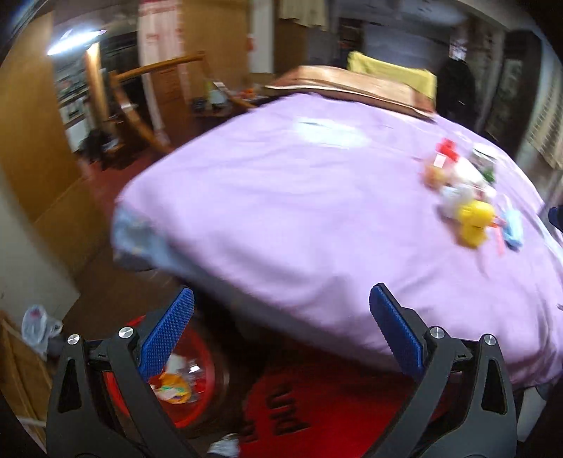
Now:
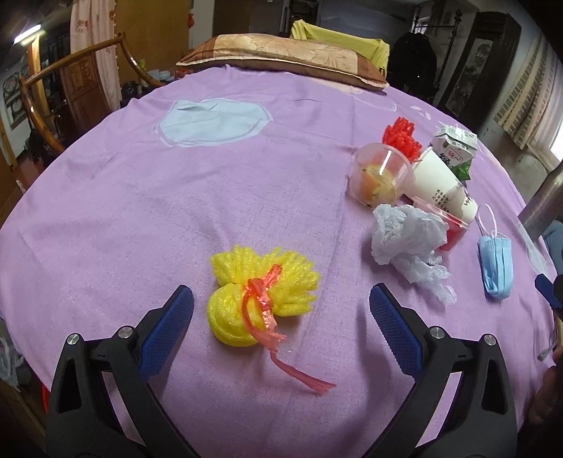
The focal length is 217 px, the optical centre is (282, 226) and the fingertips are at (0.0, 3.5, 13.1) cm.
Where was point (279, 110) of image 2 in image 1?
[367, 131]
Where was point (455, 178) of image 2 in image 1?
[482, 177]
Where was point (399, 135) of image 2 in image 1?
[445, 149]
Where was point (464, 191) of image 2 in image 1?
[487, 183]
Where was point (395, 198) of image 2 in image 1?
[447, 183]
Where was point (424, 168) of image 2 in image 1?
[461, 168]
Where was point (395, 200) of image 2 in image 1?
[447, 184]
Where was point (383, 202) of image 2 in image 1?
[442, 184]
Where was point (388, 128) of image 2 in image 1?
[437, 144]
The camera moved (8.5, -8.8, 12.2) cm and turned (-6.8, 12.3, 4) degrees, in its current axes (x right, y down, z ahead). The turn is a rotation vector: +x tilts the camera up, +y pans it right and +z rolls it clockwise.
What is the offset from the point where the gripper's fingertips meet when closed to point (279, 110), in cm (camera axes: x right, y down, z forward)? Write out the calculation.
Same point in image 1: (367, 131)
Lens distortion: too large to triangulate
Depth ≈ 28.3 cm
Right of the camera ≈ -0.4 cm
Down from the camera ≈ -16.8 cm
From the fingertips = (right, down, depth) − fingertips = (-0.4, -16.8, 28.3) − (0.0, 3.5, 13.1) = (-0.4, -20.3, 15.2) cm
Between the fingers? no
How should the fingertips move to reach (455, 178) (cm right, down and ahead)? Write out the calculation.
Same point in image 1: (482, 177)
Lens distortion: too large to triangulate
Depth ≈ 17.1 cm
Right of the camera ≈ 18.4 cm
Down from the camera ≈ -5.0 cm
From the fingertips = (right, down, depth) − fingertips = (18.4, -5.0, 17.1) − (0.0, 3.5, 13.1) = (18.4, -8.5, 4.0) cm
Between the fingers? no
